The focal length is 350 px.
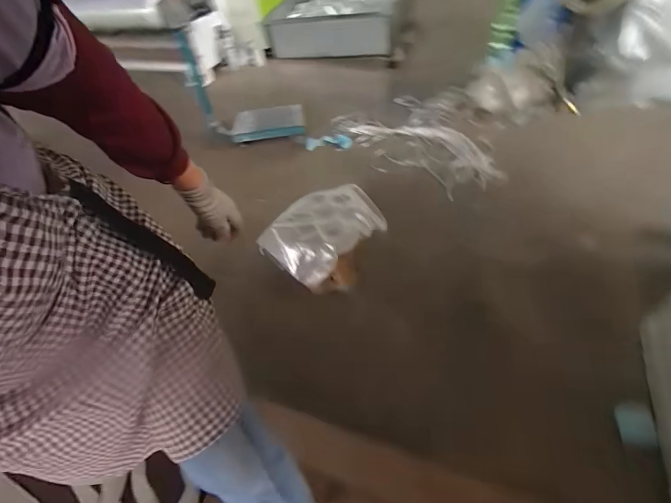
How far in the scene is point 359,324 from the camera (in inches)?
63.17

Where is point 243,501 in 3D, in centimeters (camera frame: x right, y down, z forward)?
(-13.2, 35.9, 50.3)

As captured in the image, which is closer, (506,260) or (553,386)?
(553,386)

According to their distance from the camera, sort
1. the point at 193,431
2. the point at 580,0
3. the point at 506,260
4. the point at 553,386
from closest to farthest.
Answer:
1. the point at 193,431
2. the point at 553,386
3. the point at 506,260
4. the point at 580,0

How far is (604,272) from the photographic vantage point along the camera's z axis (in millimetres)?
1347

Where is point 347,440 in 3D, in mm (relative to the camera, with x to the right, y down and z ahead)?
(33, 505, 936)

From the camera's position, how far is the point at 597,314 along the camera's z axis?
4.519 feet

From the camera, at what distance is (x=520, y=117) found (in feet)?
6.381

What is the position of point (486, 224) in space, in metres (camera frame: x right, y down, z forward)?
(0.646, -0.115, 1.493)

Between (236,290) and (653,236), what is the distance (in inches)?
64.97

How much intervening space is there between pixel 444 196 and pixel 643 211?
2.329ft

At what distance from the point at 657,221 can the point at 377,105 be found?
147.6 cm

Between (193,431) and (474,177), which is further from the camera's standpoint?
(474,177)

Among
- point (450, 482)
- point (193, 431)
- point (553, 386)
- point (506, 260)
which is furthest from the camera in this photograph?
point (506, 260)

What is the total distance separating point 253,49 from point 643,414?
2.789 metres

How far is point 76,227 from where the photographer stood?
372 mm

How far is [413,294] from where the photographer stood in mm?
1586

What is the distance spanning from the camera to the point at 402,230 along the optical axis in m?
1.564

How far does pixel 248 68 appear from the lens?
2.523 meters

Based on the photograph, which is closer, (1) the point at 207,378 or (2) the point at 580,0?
(1) the point at 207,378

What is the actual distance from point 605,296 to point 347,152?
1291 mm

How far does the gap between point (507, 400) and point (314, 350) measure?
773 millimetres

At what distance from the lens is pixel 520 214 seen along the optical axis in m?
1.468
